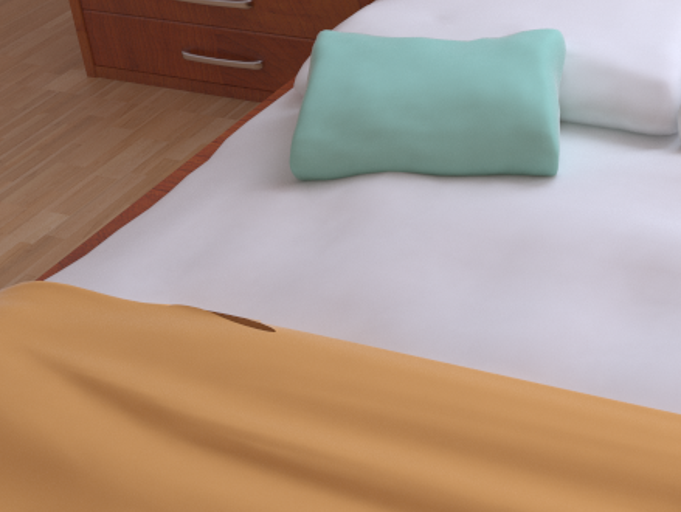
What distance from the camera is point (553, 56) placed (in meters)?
2.15

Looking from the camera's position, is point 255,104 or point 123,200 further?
point 255,104

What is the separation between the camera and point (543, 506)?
1.41 m

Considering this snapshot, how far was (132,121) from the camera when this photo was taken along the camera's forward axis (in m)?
3.09

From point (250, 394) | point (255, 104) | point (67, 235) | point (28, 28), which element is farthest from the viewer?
point (28, 28)

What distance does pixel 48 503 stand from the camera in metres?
1.57

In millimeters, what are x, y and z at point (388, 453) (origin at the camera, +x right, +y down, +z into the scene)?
(54, 215, 1526)

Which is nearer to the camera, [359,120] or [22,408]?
[22,408]

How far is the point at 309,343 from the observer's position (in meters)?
1.72

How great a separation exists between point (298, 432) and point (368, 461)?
0.34ft

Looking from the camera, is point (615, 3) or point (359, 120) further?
point (615, 3)

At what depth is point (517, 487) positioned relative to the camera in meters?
1.45

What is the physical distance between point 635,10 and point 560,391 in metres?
0.98

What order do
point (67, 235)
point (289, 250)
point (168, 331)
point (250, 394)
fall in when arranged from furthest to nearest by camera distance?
point (67, 235)
point (289, 250)
point (168, 331)
point (250, 394)

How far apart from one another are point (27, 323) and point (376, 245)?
467 millimetres

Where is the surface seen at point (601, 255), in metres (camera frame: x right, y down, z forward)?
(0.35, 0.00, 1.83)

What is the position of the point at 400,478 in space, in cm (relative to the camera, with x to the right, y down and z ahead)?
(7, 23, 148)

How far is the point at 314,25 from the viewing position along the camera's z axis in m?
2.90

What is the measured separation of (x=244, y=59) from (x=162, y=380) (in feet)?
4.82

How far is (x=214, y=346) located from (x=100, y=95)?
5.31ft

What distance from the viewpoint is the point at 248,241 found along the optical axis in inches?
78.2

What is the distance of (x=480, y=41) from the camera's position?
7.19 feet

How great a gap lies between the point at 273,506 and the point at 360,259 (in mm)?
496
